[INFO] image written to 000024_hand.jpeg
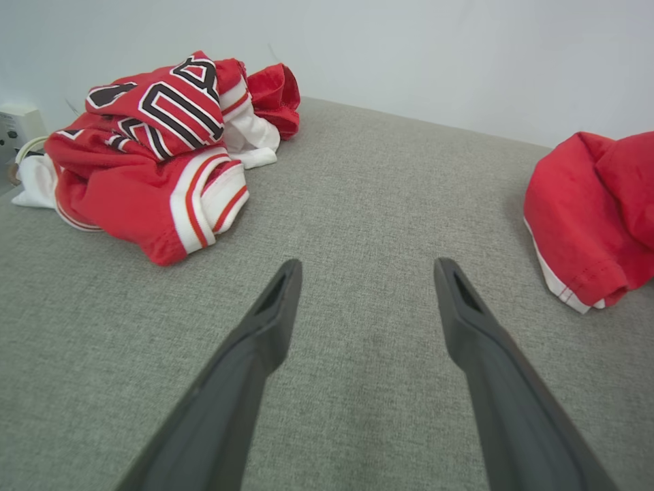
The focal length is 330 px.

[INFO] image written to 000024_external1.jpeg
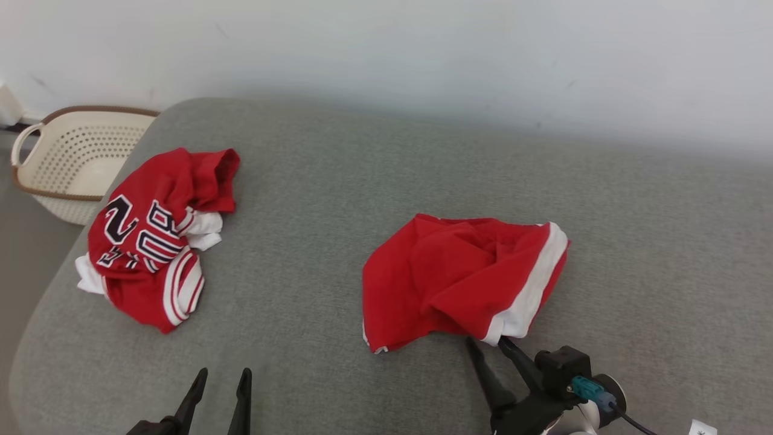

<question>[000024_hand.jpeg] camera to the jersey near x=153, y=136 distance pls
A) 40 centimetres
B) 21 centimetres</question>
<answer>B</answer>
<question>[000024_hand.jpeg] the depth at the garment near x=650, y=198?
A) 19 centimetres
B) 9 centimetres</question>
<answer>A</answer>
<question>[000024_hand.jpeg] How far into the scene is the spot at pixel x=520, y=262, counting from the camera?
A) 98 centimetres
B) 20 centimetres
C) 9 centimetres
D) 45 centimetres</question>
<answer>B</answer>
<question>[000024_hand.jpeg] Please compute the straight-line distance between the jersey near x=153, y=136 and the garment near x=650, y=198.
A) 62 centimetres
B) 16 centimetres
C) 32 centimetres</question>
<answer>C</answer>
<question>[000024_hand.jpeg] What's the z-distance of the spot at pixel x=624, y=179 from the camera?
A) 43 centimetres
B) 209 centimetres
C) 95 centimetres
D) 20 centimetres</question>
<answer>D</answer>
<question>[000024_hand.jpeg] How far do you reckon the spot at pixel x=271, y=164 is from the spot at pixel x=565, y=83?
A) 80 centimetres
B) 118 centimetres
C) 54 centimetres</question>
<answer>C</answer>
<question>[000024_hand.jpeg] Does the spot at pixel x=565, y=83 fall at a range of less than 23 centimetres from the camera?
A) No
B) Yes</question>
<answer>A</answer>
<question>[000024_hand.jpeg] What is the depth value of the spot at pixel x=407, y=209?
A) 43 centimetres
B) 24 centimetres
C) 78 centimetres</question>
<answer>B</answer>
